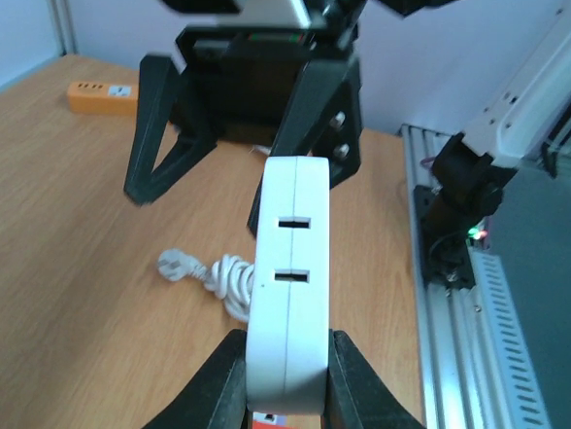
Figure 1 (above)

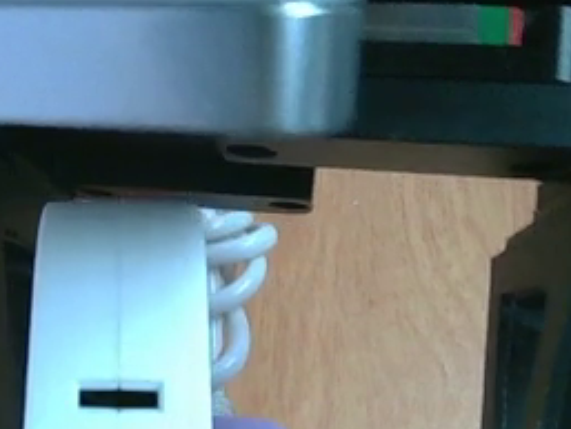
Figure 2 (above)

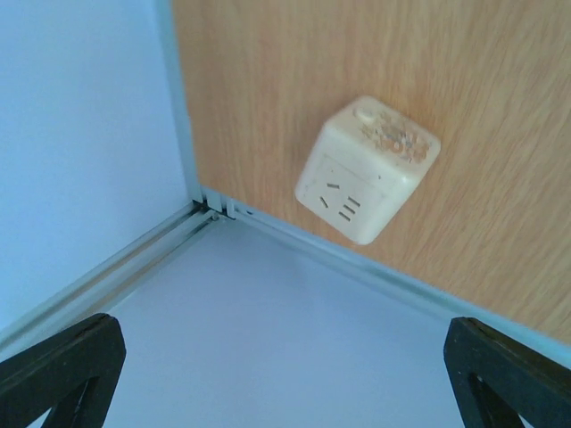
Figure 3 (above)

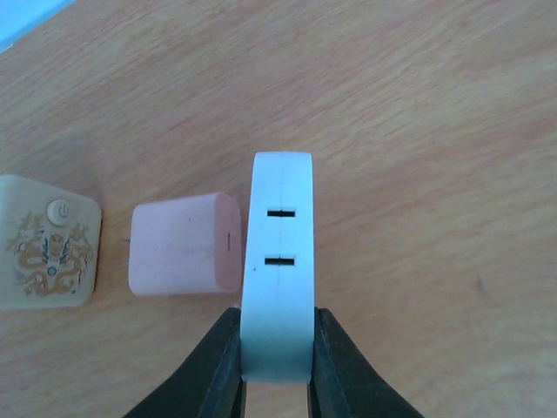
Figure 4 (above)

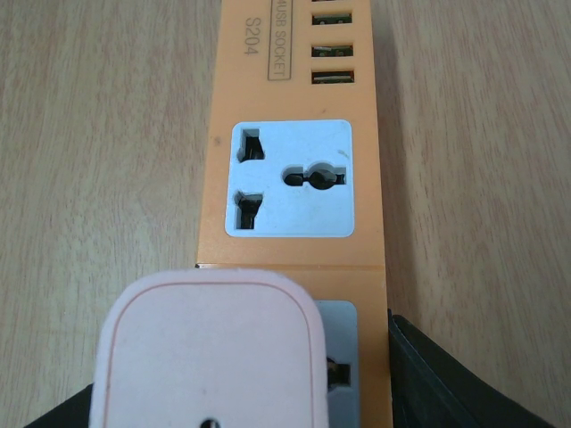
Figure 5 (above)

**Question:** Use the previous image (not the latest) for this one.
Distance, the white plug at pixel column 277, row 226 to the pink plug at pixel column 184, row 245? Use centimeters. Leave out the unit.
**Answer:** 6.8

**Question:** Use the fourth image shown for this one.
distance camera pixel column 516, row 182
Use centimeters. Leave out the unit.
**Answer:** 13.2

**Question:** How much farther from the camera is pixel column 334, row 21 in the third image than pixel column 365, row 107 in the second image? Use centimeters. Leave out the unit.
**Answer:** 8.2

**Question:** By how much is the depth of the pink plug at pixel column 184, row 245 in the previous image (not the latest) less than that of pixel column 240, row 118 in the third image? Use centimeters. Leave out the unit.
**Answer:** 14.2

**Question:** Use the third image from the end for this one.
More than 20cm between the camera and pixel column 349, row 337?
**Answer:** yes

